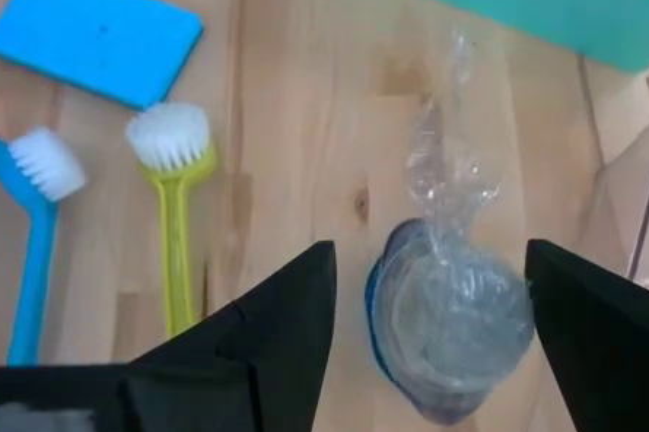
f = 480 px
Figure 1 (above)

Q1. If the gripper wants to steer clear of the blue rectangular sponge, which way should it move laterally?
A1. Right.

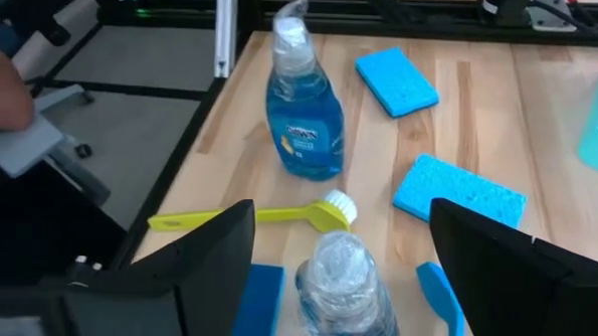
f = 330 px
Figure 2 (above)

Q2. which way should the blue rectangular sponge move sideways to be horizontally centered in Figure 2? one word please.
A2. Left.

